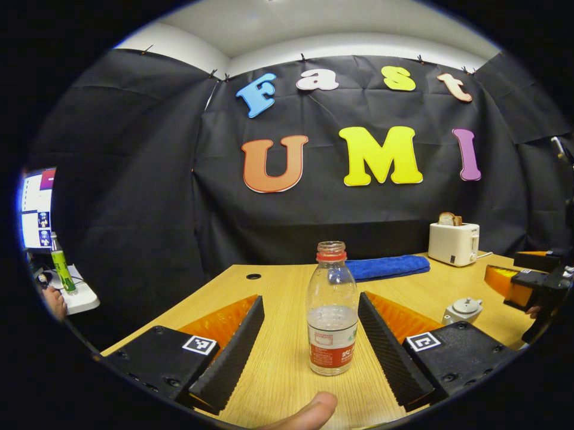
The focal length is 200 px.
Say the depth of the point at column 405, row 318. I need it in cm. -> 8.8 centimeters
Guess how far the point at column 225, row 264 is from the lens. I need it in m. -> 0.820 meters
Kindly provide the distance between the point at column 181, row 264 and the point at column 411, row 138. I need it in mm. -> 1165 millimeters
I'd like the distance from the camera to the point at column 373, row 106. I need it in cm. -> 68.3 centimeters
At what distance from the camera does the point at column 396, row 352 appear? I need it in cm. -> 5.7 centimeters
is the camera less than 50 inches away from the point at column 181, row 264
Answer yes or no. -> Yes
